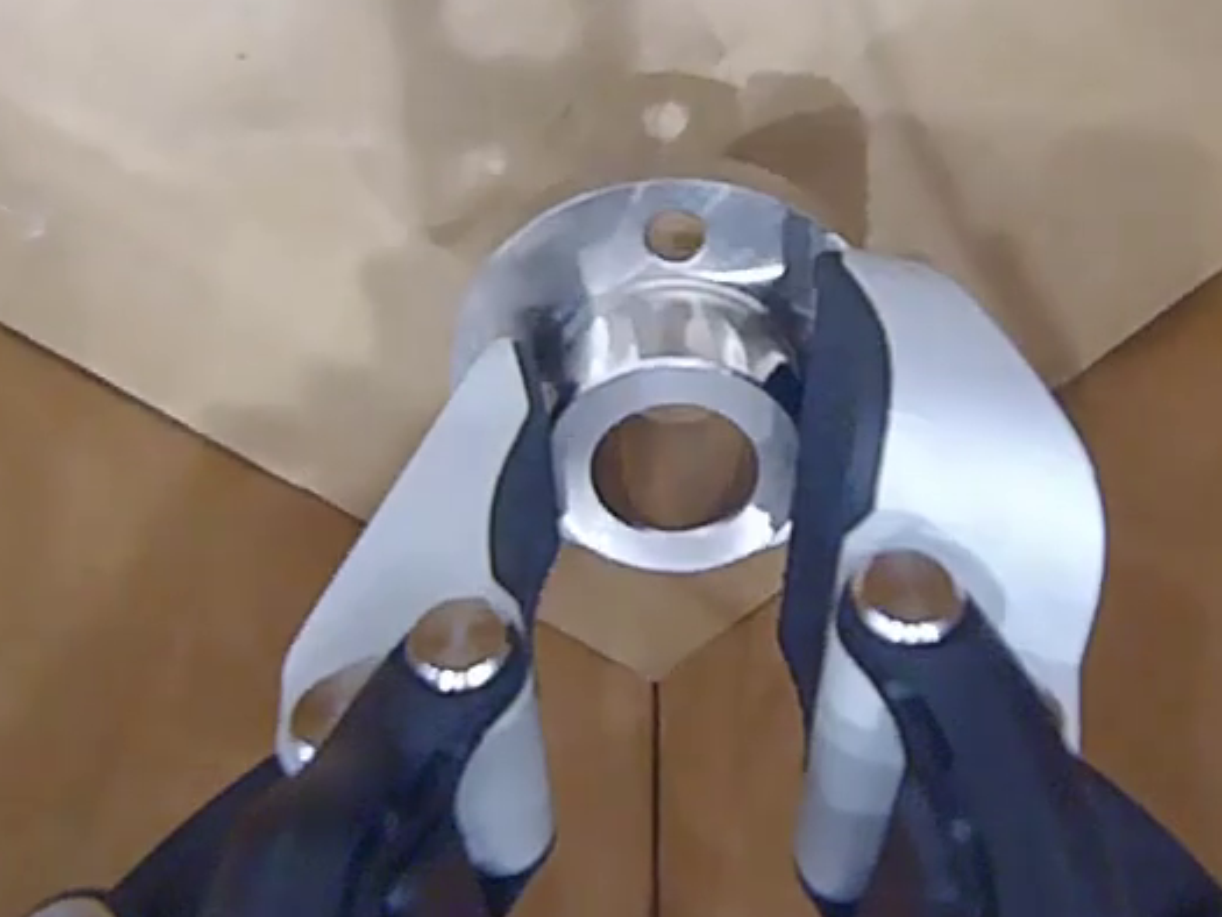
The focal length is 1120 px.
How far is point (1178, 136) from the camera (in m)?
0.165
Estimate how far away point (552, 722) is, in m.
0.218
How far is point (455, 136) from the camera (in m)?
0.166
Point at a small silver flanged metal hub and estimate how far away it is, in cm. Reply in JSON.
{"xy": [659, 301], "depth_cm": 12.8}
